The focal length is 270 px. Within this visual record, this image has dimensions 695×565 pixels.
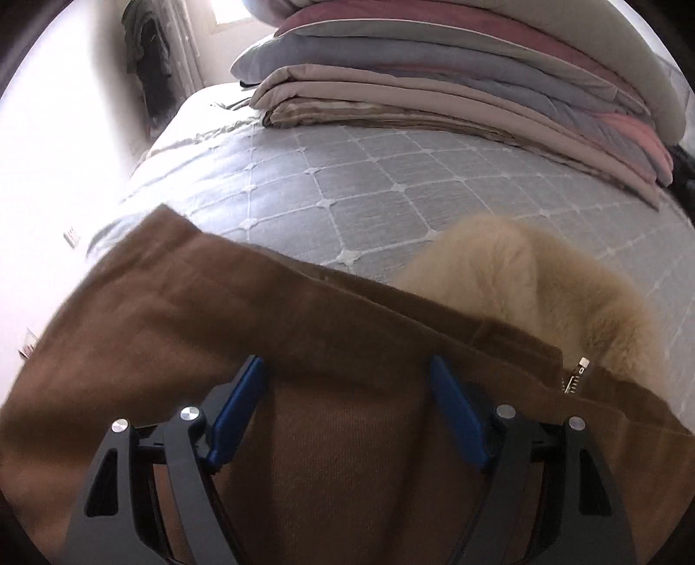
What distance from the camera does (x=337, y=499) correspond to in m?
0.09

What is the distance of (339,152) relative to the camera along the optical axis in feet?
1.29

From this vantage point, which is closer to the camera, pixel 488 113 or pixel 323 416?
pixel 323 416

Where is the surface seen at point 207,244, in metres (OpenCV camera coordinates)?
(-0.103, -0.033, 0.172)

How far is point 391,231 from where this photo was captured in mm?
278

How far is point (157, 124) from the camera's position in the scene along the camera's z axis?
1335 mm

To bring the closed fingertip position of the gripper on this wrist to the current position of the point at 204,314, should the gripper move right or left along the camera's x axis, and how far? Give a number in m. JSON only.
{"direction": "left", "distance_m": 0.087}

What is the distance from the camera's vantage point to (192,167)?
41.9 cm

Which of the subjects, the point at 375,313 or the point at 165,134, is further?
the point at 165,134

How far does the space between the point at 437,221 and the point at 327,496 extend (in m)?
0.28

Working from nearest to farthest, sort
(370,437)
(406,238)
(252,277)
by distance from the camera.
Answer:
(370,437) → (252,277) → (406,238)

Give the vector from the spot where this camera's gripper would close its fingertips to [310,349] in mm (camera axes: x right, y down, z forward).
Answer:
(-21, -6, 5)

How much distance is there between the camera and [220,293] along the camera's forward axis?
14.9 centimetres

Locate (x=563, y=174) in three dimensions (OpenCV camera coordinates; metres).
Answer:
(0.434, -0.236, 0.370)

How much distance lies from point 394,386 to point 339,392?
28 mm

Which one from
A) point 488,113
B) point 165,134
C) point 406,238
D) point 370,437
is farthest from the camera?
point 165,134

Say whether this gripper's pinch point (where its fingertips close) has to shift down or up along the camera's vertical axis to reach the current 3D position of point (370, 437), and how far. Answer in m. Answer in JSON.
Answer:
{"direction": "down", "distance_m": 0.030}

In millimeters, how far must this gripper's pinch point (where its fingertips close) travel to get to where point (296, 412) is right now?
36

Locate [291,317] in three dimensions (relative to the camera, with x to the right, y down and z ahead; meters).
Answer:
(-0.032, 0.015, 0.142)

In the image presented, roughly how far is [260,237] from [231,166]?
22.8cm

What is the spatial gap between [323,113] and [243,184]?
25.0 cm

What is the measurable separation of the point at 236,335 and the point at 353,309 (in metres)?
0.07

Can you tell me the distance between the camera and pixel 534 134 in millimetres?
382

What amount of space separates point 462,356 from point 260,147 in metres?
0.49

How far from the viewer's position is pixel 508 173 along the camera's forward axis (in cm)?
35.2

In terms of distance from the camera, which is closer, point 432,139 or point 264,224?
point 264,224

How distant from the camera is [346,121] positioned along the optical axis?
1.533 ft
